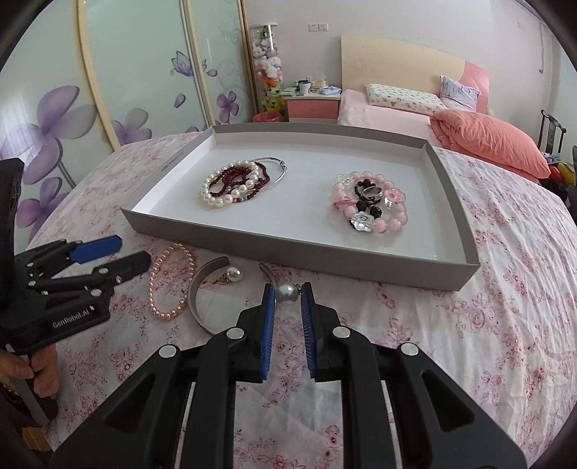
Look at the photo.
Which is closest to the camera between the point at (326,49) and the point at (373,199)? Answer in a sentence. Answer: It's the point at (373,199).
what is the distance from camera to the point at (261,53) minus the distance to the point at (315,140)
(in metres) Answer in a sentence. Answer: It's 1.18 meters farther away.
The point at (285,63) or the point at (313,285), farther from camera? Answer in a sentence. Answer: That would be the point at (285,63).
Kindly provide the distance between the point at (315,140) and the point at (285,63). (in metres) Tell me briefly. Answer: approx 2.02 meters
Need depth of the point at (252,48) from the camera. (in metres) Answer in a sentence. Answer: I'd estimate 1.48 meters.
